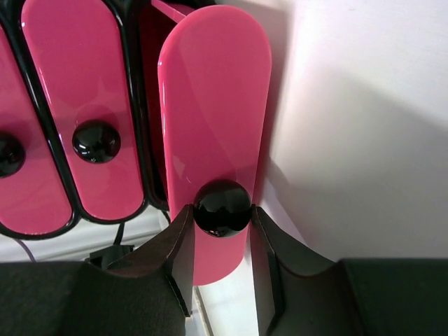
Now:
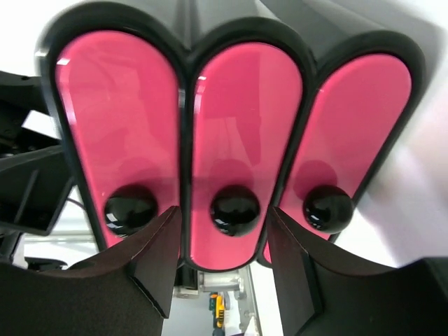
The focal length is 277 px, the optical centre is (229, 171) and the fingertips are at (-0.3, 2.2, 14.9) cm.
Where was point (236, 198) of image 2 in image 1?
[92, 128]
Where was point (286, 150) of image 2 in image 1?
[126, 78]
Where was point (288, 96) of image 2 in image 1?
[102, 23]
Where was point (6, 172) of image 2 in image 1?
out of view
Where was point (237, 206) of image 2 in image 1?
[95, 135]
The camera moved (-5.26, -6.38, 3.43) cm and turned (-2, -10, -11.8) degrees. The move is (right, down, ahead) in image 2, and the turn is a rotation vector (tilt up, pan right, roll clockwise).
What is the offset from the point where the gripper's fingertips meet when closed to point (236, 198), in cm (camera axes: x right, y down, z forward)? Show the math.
Same point in image 1: (92, 128)
Lens distortion: small
Without the rotation = (92, 128) rotated by (2, 10, 11.8) degrees = (159, 100)
Shift in y = 100 − 198 = -98 px
Pixels from centre = 100 − 171 = -71 px
Depth = (focal length × move down − pixels from centre × move ahead) / shift = (277 × (-6.38) − (-71) × 3.43) / (-98) = (-1767.26 − (-243.53)) / (-98) = -1523.73 / (-98) = 15.5 cm
Right of the camera = (x − centre x) × depth / focal length = (236 − 229) × 15.5 / 277 = 0.4 cm
Down from the camera = (y − centre y) × depth / focal length = (198 − 171) × 15.5 / 277 = 1.5 cm
From the fingertips = (right, down, depth) − fingertips = (0.4, 1.5, 15.5) − (-0.3, 2.2, 14.9) = (0.7, -0.7, 0.6) cm
Between the fingers? maybe
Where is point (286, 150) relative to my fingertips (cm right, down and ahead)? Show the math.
Same point in image 1: (126, 78)
Lens distortion: small
Without the rotation = (126, 78) rotated by (2, 10, 11.8) degrees = (198, 57)
Shift in y = 57 − 150 = -93 px
Pixels from centre = 57 − 171 = -114 px
Depth = (focal length × move down − pixels from centre × move ahead) / shift = (277 × (-6.38) − (-114) × 3.43) / (-93) = (-1767.26 − (-391.02)) / (-93) = -1376.24 / (-93) = 14.8 cm
Right of the camera = (x − centre x) × depth / focal length = (286 − 229) × 14.8 / 277 = 3.0 cm
Down from the camera = (y − centre y) × depth / focal length = (150 − 171) × 14.8 / 277 = -1.1 cm
From the fingertips = (right, down, depth) − fingertips = (3.0, -1.1, 14.8) − (-0.3, 2.2, 14.9) = (3.3, -3.3, -0.1) cm
Between the fingers? no
